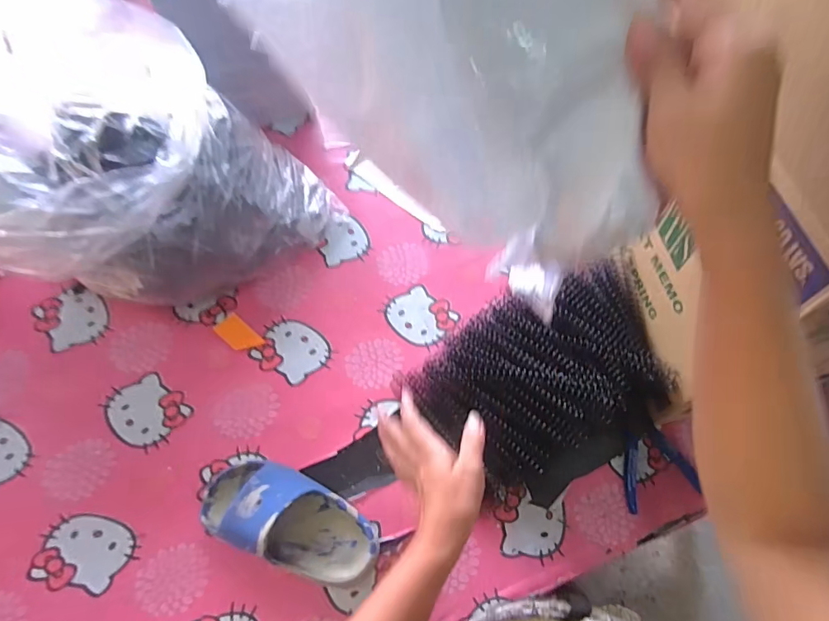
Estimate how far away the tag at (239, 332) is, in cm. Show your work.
Edge pixels: (225, 317), (259, 348)
Physical size across the view ~ 5.4 cm
Size in pixels = sqrt((259 - 225)**2 + (348 - 317)**2) = 46 px
Focal length ~ 470 px
Depth = focal length * physical size / size in pixels = 470 * 5.4 / 46 = 55.2 cm
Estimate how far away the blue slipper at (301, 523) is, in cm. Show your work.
Edge pixels: (210, 484), (377, 558)
Physical size across the view ~ 17.6 cm
Size in pixels = sqrt((377 - 210)**2 + (558 - 484)**2) = 183 px
Depth = focal length * physical size / size in pixels = 470 * 17.6 / 183 = 45.2 cm
